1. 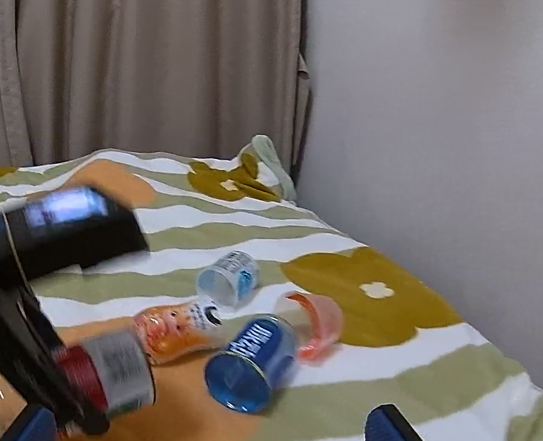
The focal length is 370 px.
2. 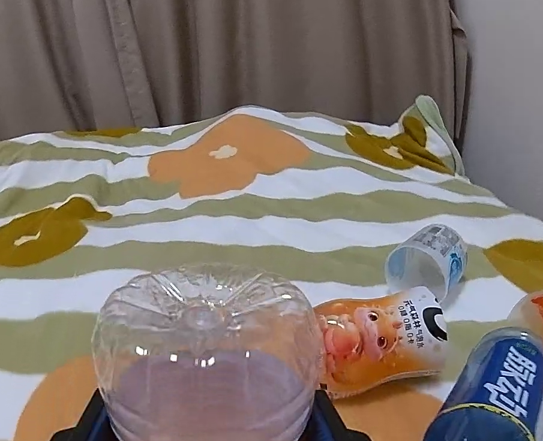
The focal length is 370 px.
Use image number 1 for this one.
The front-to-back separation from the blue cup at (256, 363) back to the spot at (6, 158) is 57.5 centimetres.
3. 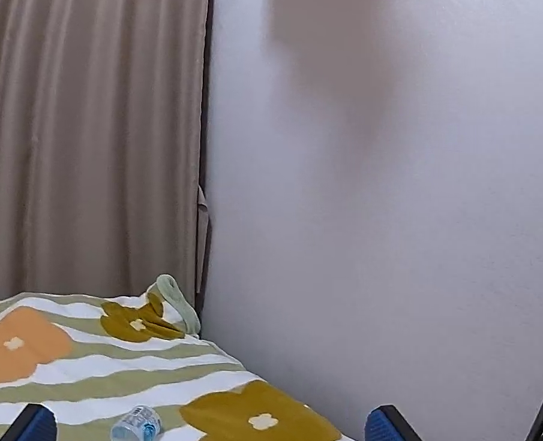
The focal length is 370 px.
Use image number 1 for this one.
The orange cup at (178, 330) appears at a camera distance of 32.7 centimetres.
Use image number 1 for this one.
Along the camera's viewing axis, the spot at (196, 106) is 111.8 centimetres out.
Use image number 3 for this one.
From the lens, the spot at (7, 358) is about 60.8 centimetres away.
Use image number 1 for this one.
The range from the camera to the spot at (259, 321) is 33.5 centimetres.
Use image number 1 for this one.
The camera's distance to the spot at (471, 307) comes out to 69.5 centimetres.
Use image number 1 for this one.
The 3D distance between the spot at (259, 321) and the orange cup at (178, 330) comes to 7.8 centimetres.
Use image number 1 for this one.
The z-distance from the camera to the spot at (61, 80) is 90.2 centimetres.
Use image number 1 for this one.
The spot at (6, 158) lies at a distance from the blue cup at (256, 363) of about 99.1 centimetres.
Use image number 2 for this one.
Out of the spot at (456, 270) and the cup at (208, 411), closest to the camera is the cup at (208, 411).
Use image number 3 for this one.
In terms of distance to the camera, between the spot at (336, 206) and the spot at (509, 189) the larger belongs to the spot at (336, 206).
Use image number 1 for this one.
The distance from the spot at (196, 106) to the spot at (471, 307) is 94.6 centimetres.
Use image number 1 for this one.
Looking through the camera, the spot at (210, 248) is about 57.7 centimetres away.
